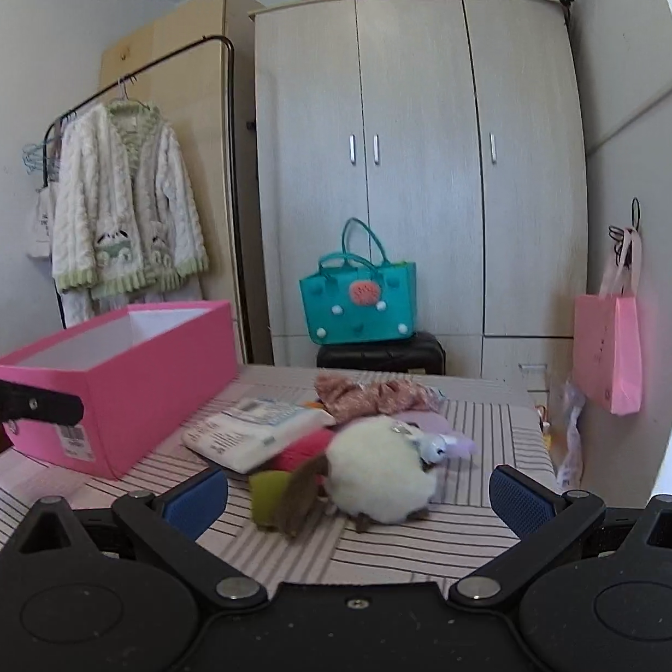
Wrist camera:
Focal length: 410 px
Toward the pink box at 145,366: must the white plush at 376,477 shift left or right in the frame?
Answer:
left
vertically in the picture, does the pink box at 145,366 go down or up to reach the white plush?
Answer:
down
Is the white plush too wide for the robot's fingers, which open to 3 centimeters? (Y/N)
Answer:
Y
